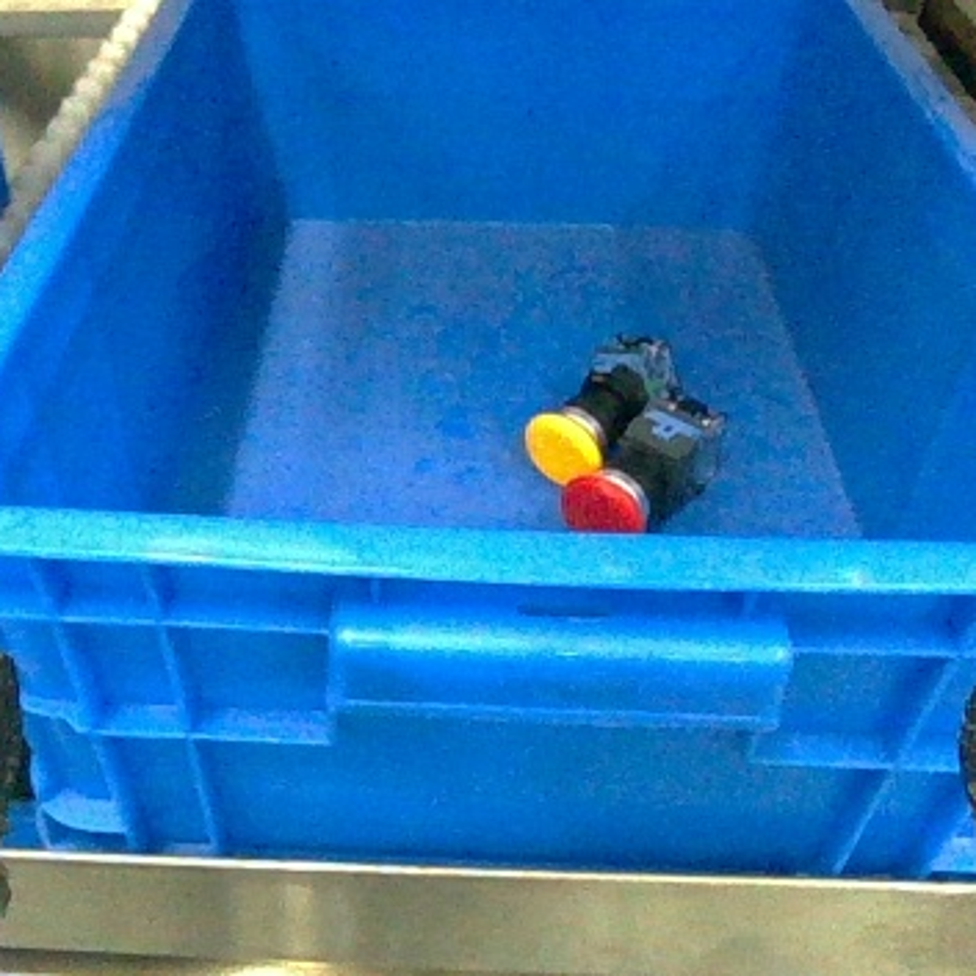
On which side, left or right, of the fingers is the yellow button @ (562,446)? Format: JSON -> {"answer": "right"}
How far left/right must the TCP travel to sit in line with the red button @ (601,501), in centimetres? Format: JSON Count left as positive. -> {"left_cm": -7}
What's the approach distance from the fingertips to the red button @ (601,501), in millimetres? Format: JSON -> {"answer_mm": 309}
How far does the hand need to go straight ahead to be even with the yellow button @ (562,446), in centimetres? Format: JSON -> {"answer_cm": 34}
